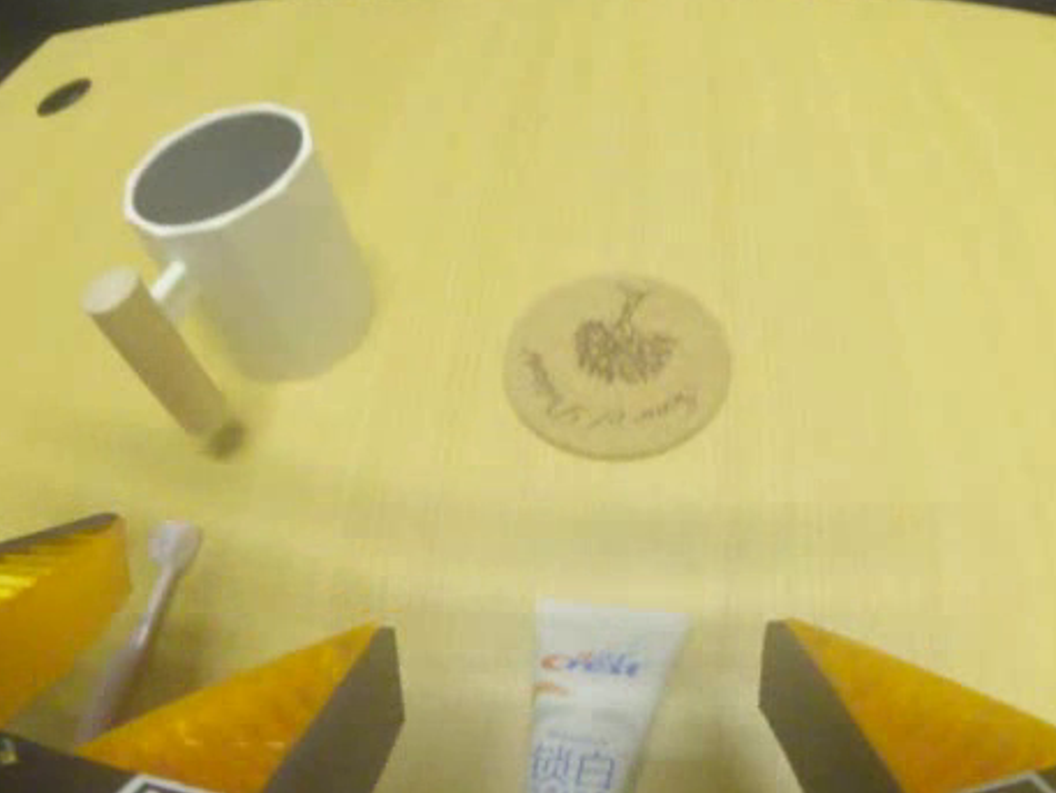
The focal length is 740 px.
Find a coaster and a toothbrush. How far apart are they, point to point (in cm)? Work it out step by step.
Coaster: pixel (618, 341), depth ≈ 28.4 cm
Toothbrush: pixel (176, 544), depth ≈ 21.8 cm
Gap in the image plane ≈ 17.4 cm
Depth gap = 28.4 - 21.8 = 6.6 cm
Distance = sqrt(gap in the image plane^2 + depth gap^2) = sqrt(17.4^2 + 6.6^2) = 18.6 cm
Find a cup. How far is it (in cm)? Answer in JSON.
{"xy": [257, 209], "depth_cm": 21.5}
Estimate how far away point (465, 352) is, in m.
0.29
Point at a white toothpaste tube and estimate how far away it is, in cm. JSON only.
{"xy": [606, 648], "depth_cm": 18.3}
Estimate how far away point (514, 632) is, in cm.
21.0
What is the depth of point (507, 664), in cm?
20.2
